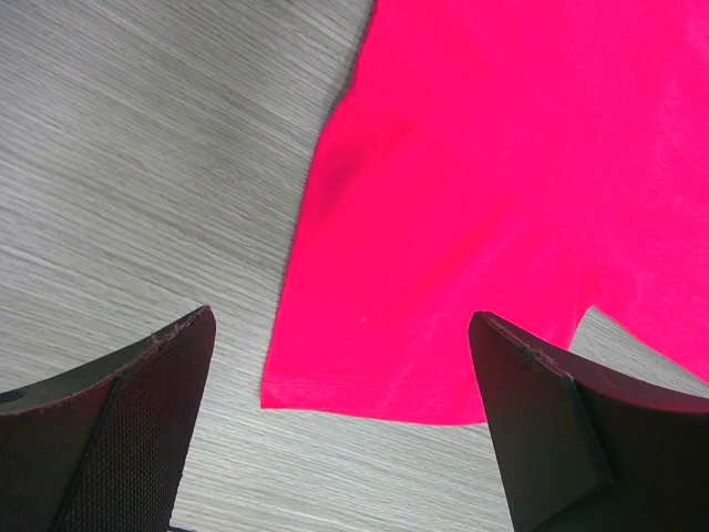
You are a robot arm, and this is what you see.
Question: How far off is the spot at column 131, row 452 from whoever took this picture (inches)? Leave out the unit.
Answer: 3.6

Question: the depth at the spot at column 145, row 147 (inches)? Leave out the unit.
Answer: 7.8

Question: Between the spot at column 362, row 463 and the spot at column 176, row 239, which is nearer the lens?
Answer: spot at column 176, row 239

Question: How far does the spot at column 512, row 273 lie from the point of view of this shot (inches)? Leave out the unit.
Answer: 10.3

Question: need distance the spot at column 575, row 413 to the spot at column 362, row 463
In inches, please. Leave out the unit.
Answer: 8.3

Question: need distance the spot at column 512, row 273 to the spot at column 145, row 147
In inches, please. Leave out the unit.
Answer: 8.3

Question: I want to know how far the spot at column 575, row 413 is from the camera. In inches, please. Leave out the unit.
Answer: 3.3

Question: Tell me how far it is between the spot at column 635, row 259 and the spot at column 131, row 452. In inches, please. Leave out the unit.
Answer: 12.0

